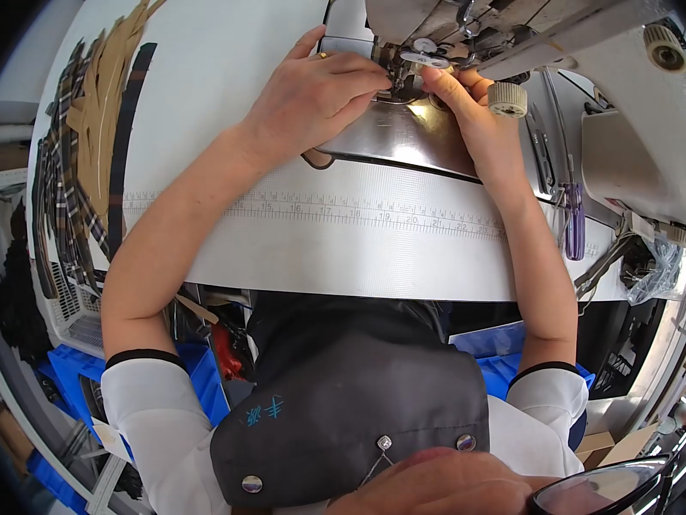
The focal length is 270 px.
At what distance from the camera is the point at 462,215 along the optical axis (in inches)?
9.05

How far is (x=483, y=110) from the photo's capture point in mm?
145

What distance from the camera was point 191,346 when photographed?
499mm

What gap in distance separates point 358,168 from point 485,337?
0.594 metres

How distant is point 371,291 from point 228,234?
0.141m

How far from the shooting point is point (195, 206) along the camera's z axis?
171 millimetres

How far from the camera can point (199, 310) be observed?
50.4 cm

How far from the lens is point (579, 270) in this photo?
10.15 inches

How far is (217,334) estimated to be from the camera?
0.818m

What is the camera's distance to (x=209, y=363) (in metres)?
0.509

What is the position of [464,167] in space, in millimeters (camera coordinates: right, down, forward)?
(112, -85, 219)

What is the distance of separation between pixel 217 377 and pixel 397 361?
1.765ft

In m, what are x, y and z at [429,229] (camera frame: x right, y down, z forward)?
(0.079, -0.025, 0.231)

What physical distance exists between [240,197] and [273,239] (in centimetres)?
4.8

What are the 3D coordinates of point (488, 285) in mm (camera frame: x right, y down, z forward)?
(155, 29, 250)

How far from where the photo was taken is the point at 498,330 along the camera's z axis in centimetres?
58.4

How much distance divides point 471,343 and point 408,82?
2.042ft
